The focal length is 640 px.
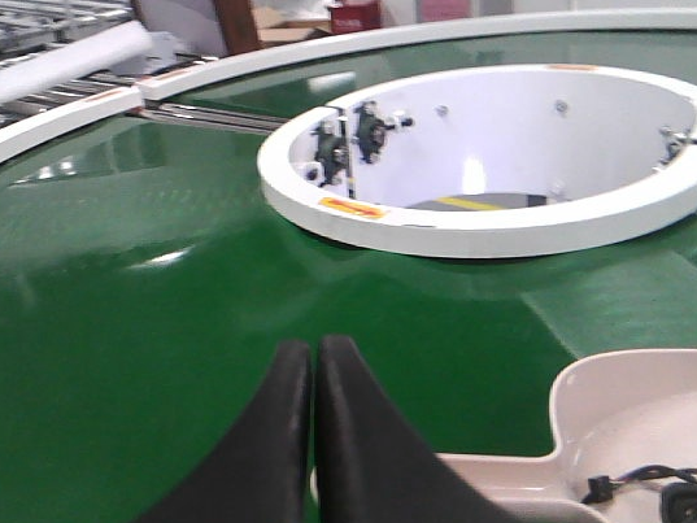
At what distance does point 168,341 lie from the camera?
0.560m

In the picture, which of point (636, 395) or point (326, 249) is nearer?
point (636, 395)

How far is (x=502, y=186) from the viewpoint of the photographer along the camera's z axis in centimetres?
119.0

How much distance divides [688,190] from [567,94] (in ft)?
1.587

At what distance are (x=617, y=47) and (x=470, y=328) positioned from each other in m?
1.076

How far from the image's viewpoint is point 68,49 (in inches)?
68.05

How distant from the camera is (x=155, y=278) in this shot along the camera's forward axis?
2.170ft

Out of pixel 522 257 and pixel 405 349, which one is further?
pixel 522 257

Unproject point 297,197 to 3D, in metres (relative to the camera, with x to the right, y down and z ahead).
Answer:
(-0.057, -0.071, 0.707)

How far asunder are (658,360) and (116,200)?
69.5 centimetres

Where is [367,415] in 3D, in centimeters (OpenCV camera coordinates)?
(0.3, 2.1, 9.0)

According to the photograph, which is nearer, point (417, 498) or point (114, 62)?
point (417, 498)

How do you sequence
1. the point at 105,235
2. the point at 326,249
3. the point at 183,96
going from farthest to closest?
the point at 183,96 > the point at 105,235 > the point at 326,249

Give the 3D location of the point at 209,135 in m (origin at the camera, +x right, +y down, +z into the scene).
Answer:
(-0.243, -0.220, 1.099)

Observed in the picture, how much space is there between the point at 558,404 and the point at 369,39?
1.397m

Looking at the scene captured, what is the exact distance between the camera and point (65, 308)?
2.051ft

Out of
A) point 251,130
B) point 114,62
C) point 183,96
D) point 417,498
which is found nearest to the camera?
point 417,498

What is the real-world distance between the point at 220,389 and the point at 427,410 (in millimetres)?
159

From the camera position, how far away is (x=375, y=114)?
3.565 feet

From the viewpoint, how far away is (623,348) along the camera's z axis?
1.625 ft

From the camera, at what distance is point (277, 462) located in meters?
0.078

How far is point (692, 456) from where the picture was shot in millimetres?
405

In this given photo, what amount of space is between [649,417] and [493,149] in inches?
31.13
